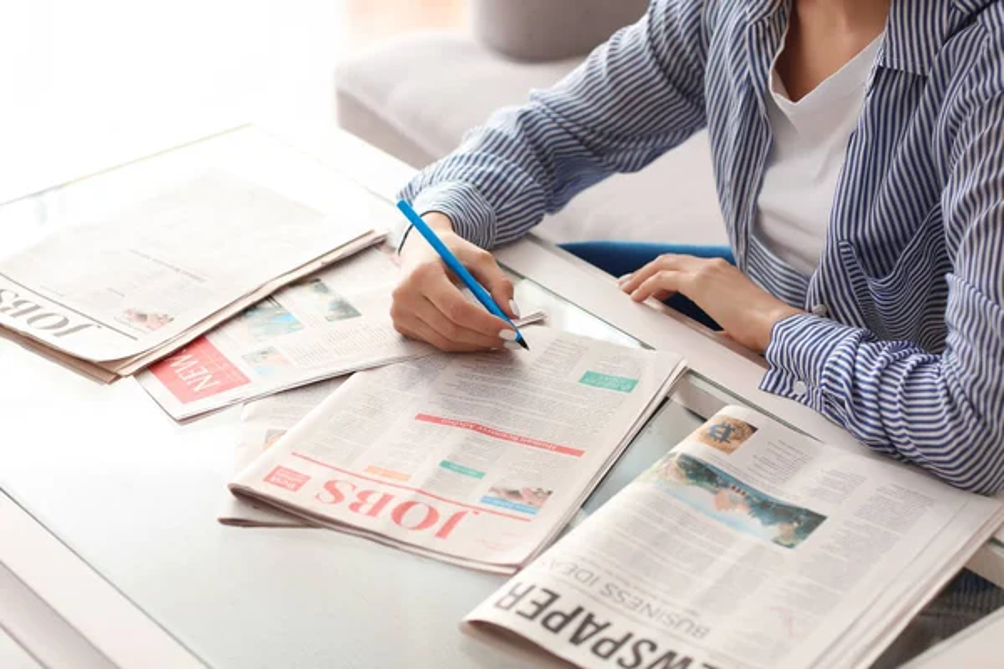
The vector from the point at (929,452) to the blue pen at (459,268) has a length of 0.38 meters.
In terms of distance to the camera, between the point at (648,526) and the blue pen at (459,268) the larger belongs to the blue pen at (459,268).
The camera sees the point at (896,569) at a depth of 1.20 meters.
